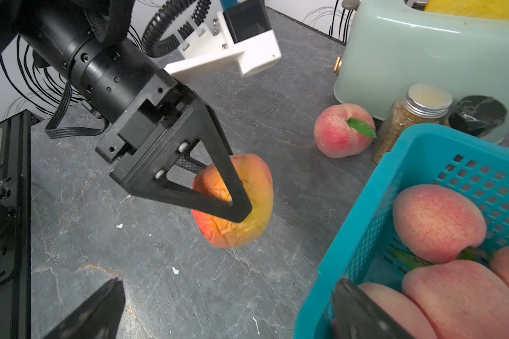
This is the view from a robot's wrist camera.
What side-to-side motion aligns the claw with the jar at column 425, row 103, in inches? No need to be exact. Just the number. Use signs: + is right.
+9

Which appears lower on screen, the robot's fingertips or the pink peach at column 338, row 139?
the robot's fingertips

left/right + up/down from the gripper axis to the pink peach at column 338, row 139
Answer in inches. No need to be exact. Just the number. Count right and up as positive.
+6, -2

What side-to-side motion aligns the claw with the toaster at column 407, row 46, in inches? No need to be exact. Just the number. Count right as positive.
+9

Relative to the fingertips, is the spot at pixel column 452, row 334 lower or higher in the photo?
lower

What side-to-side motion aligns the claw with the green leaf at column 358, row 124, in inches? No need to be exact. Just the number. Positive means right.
+7

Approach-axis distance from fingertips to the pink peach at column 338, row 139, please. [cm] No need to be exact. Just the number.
21

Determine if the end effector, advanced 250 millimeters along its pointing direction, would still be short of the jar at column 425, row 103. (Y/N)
N

